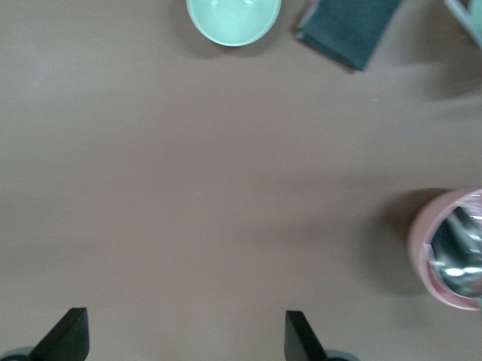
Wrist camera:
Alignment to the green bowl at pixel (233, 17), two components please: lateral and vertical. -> Right 4.5cm, up 27.9cm.
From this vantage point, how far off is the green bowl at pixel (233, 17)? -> Approximately 47.7cm.
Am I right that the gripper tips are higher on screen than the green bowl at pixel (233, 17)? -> No.
